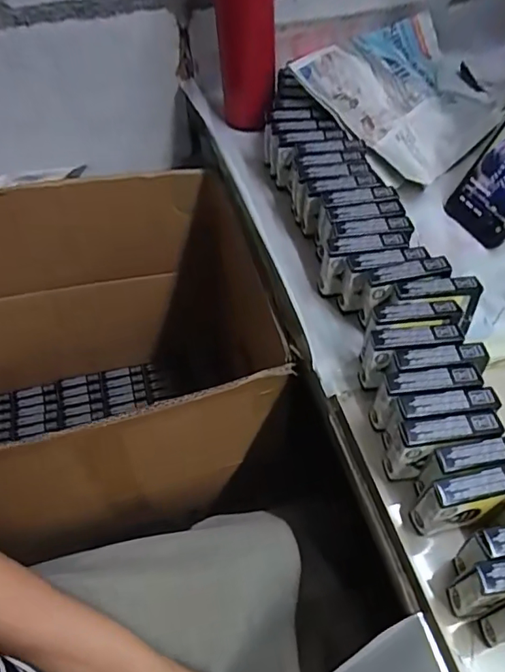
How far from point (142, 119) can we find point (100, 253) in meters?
0.182

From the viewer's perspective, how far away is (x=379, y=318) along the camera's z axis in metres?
0.417

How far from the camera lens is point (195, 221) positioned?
764 mm

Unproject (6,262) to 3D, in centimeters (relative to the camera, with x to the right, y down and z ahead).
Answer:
(-32.2, -9.1, 71.1)

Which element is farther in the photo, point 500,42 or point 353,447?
point 500,42

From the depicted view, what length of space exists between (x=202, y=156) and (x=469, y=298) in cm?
50.1

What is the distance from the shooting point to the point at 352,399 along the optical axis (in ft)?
1.432

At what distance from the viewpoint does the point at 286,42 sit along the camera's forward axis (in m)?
0.745

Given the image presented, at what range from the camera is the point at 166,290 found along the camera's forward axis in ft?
2.671

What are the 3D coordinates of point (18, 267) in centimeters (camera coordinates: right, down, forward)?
(-31.1, -8.5, 72.3)

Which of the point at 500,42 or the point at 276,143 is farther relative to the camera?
the point at 500,42

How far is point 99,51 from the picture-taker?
642 mm

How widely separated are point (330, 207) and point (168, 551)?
0.364m

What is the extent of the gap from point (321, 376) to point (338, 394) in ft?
0.074

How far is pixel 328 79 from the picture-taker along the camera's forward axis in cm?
62.5

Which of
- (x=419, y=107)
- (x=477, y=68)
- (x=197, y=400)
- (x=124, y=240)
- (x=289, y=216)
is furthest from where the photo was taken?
(x=477, y=68)

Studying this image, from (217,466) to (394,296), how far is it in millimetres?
273

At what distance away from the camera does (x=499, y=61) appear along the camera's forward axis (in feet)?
2.694

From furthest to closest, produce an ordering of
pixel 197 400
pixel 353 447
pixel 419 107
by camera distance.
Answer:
pixel 419 107
pixel 197 400
pixel 353 447

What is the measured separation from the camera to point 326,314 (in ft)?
1.616

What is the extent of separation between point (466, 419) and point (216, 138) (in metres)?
0.490

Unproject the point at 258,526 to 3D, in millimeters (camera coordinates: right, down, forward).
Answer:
(6, 191, 494)

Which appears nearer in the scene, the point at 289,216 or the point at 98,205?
the point at 289,216
